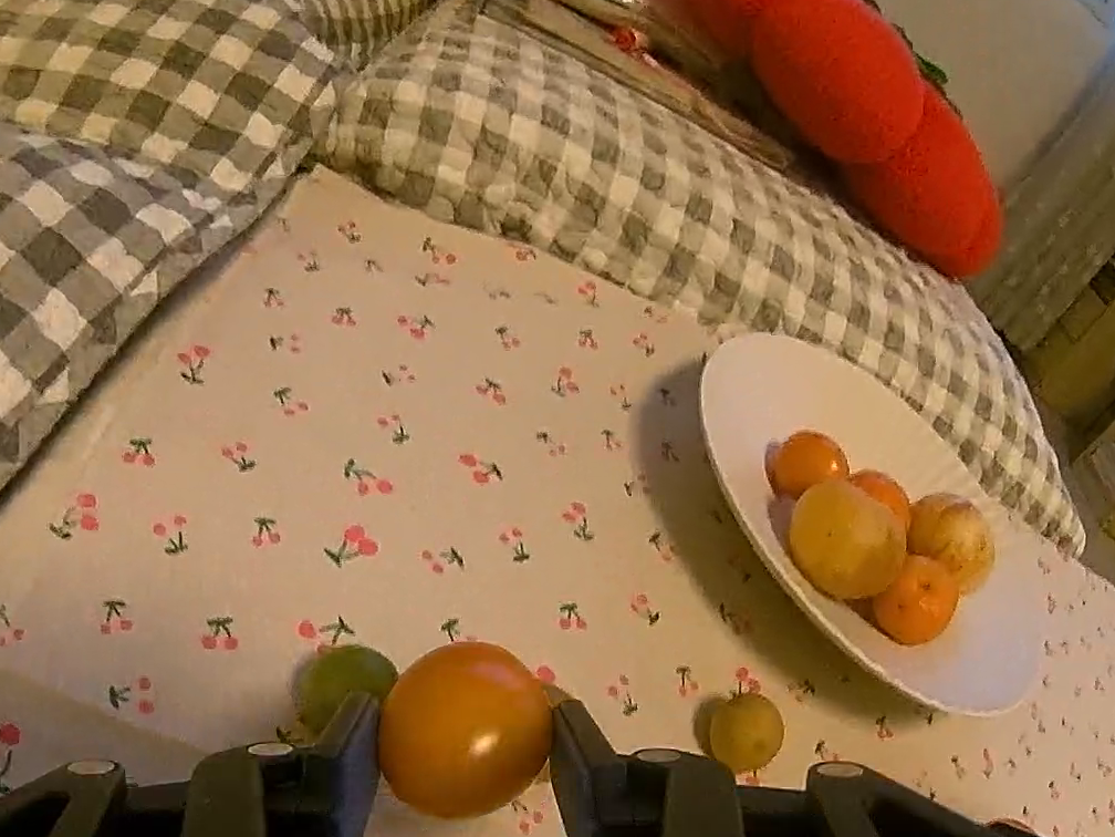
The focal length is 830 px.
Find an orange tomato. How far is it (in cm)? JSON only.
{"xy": [467, 726], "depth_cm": 13.9}
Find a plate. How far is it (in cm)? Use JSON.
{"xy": [1002, 672], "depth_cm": 30.3}
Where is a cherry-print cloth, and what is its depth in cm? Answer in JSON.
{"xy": [376, 432], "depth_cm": 29.6}
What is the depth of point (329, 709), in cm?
20.6
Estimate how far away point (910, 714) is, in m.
0.318
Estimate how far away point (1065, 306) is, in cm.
188.1
